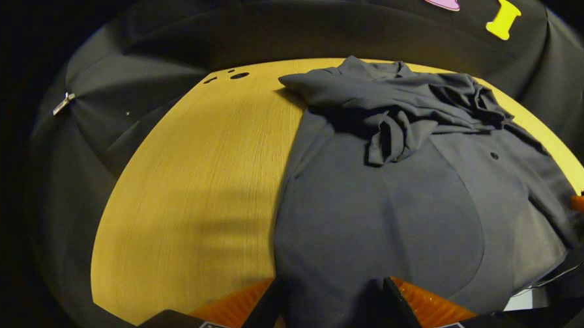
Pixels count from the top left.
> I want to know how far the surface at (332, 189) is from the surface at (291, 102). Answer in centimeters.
approx 22.4 cm
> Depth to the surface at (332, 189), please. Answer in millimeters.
Somewhere near 191 mm.
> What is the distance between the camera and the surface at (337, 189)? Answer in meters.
About 0.190 m.
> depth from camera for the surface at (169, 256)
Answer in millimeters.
162 mm from the camera.
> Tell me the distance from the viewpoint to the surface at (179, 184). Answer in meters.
It's about 0.236 m away.
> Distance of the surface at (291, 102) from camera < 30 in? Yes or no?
yes
